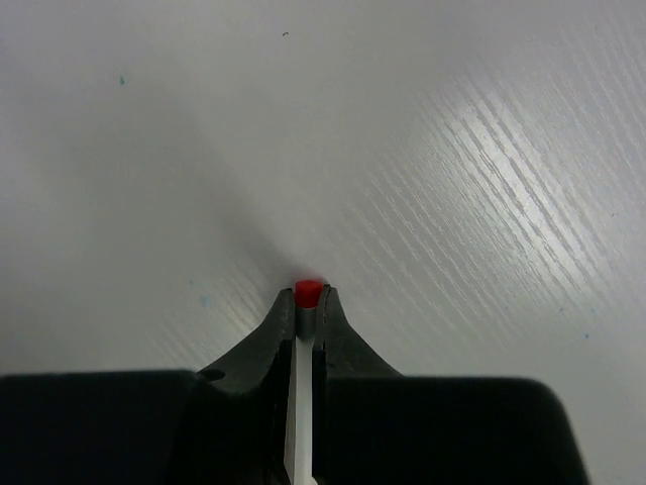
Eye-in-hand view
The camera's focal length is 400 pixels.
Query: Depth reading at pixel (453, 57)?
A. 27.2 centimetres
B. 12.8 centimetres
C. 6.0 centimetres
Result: B
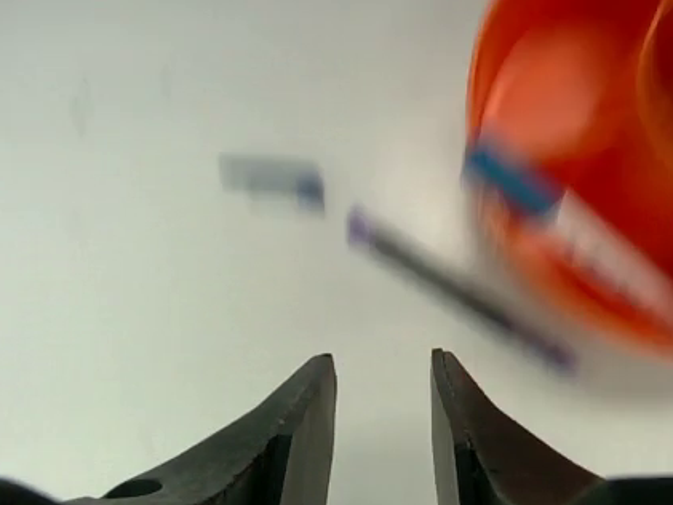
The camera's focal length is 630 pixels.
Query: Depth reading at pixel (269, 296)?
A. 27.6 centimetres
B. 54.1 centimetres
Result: A
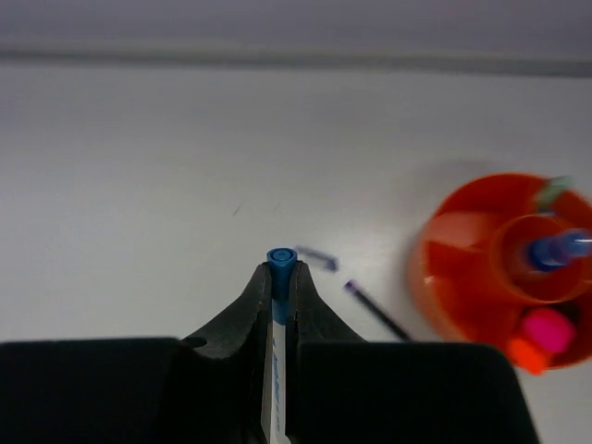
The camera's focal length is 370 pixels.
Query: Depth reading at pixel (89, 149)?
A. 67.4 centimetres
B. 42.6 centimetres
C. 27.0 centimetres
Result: B
